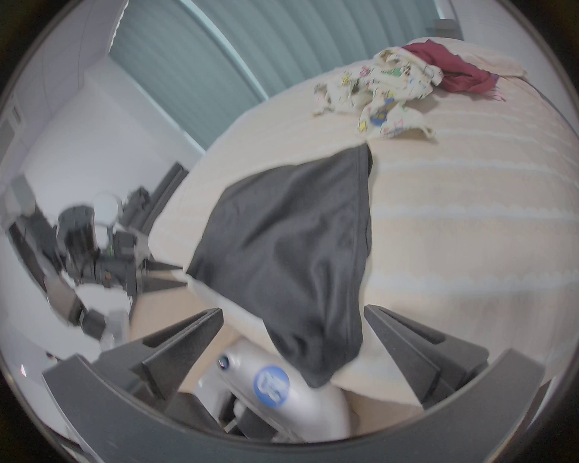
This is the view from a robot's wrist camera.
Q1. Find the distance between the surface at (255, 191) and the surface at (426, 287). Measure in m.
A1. About 0.282 m.

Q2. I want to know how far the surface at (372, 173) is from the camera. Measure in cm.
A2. About 19.1 cm.

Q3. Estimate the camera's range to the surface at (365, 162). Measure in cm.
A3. About 18.6 cm.

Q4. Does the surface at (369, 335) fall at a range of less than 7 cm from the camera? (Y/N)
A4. N.

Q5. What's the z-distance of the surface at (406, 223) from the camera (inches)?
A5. About 5.5 in.

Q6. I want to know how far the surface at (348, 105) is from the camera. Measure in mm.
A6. About 279 mm.

